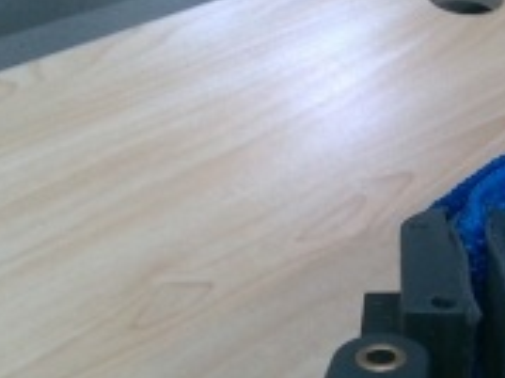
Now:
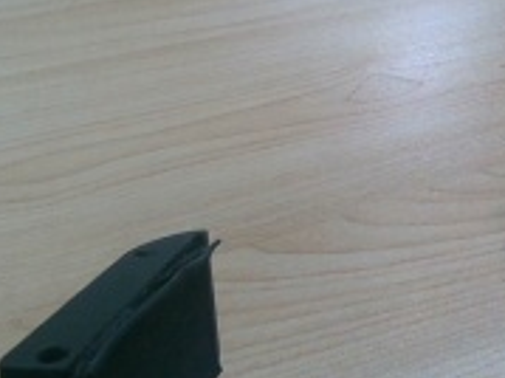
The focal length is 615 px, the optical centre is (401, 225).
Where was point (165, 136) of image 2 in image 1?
out of view
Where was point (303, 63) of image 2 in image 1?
[84, 291]
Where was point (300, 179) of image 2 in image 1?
out of view
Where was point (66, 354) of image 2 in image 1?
on the gripper
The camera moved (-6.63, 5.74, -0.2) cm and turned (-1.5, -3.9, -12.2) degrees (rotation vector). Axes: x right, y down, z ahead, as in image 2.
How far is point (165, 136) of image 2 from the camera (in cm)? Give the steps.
Match in image 1: out of view, so can't triangulate
Depth by eye ≈ 20.4 cm
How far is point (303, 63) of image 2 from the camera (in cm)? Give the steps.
Match in image 1: (84, 291)
Lens distortion: small
With the camera's turn undone = (84, 291) rotated by (1.5, 3.9, 12.2) degrees = (130, 211)
Shift in x = 130 - 303 = -173 px
Pixels from centre = 130 - 401 = -271 px
Depth = (focal length * move right - pixels from centre * move ahead) / shift = (615 * (-6.63) - (-271) * (-0.2)) / (-173) = (-4077.45 - 54.2) / (-173) = -4131.65 / (-173) = 23.9 cm
